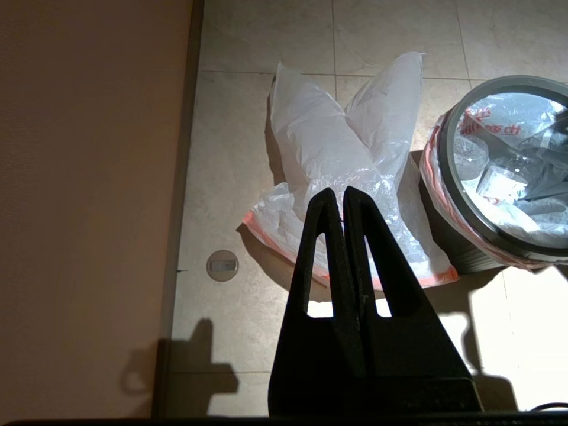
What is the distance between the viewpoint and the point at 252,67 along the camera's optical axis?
3.142ft

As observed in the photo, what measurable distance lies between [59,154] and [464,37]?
1041mm

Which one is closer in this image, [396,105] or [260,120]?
[396,105]

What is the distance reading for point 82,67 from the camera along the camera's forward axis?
41.4 cm

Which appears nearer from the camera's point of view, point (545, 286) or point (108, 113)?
point (108, 113)

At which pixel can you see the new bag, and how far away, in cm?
(329, 135), 63.4 cm

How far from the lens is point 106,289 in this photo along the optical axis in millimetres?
470

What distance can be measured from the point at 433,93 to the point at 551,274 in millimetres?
498

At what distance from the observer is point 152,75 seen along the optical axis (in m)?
0.635

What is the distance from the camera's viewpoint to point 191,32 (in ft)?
2.935

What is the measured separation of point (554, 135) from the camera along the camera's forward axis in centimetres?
56.2

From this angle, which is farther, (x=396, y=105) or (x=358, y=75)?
(x=358, y=75)

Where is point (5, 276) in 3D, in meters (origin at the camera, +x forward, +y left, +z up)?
(0.302, 0.207, -0.047)

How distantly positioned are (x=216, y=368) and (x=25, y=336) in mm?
425

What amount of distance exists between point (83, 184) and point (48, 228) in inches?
2.86

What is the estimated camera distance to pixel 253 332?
2.384ft

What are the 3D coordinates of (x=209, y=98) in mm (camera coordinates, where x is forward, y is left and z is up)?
(916, 168, 264)

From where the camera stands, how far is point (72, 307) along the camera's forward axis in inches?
15.57
